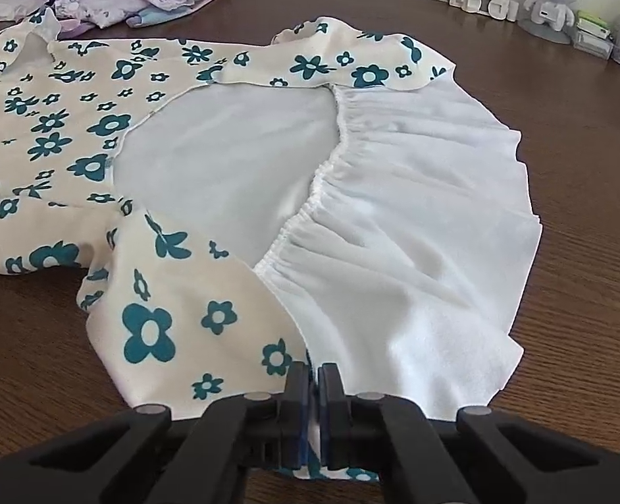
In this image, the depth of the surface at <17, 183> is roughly 27.0 cm.
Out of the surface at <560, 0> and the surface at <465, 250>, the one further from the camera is the surface at <560, 0>.
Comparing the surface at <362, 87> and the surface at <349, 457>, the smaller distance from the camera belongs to the surface at <349, 457>.
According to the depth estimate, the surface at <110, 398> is 18.1 cm from the camera.
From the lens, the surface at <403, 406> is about 9.1 cm away.
